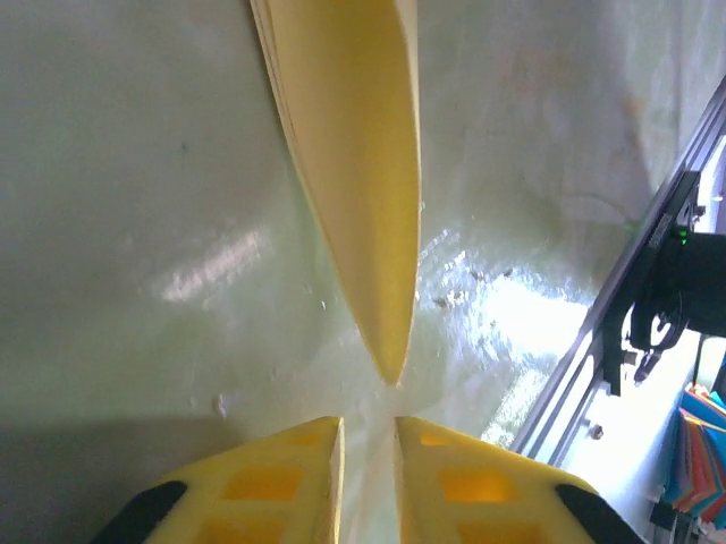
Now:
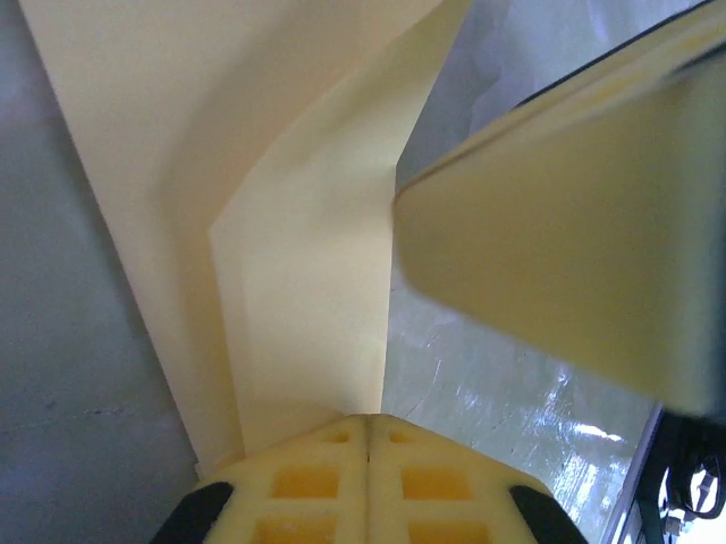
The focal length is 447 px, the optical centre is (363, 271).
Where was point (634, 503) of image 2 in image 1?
[599, 333]
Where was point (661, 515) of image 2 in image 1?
[623, 347]
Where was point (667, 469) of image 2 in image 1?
[633, 304]
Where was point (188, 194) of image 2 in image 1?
out of view
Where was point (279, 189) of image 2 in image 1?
out of view
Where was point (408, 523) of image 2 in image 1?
on the gripper
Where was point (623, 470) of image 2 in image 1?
[595, 290]
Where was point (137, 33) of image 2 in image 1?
out of view
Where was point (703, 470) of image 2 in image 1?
[664, 315]
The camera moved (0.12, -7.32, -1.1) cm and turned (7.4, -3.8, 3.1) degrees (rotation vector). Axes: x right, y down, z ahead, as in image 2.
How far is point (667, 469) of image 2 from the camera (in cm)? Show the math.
In image 1: (633, 304)
Lens distortion: small
Corrected for the turn = (633, 304) rotated by (-7.4, 3.8, -3.1) degrees = (683, 349)
Disparity in y = 349 - 469 = -120 px
Pixels from centre = 349 - 271 = 78 px
Depth = (focal length * move down - pixels from centre * move ahead) / disparity = (447 * (-7.32) - 78 * (-1.1)) / (-120) = (-3272.04 - (-85.8)) / (-120) = -3186.24 / (-120) = 26.6 cm
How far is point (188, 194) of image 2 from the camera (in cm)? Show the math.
In image 1: out of view, so can't triangulate
Depth by eye ≈ 6.8 cm
